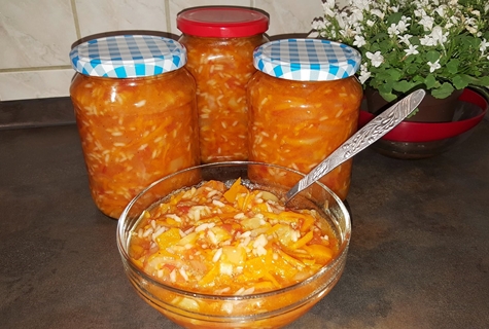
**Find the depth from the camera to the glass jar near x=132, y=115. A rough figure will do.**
It's roughly 21 in from the lens.

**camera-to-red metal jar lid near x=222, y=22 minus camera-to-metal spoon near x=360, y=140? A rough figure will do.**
By about 4 in.

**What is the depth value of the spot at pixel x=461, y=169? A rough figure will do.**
Approximately 26 in.

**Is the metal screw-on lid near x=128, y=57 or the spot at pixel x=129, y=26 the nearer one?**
The nearer one is the metal screw-on lid near x=128, y=57.

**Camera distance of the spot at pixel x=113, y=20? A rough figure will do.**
Roughly 27 in from the viewpoint.

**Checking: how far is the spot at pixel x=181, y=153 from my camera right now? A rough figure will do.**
I'd estimate 22 in.

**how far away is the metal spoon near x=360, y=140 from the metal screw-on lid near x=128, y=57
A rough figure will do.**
Looks like 7 in.

